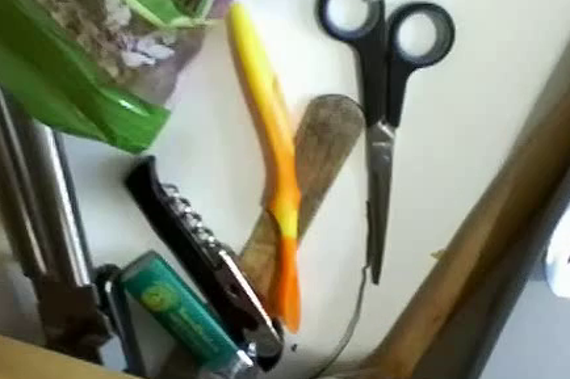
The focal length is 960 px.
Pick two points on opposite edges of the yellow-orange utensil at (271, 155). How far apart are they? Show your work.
Physical span ≈ 15.4 cm
Endpoints: (252, 25), (297, 330)
Apparent span = √((297 − 252)² + (330 − 25)²) = 308 px
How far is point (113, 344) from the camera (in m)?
0.490
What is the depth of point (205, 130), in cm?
45.2
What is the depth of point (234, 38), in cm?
42.3
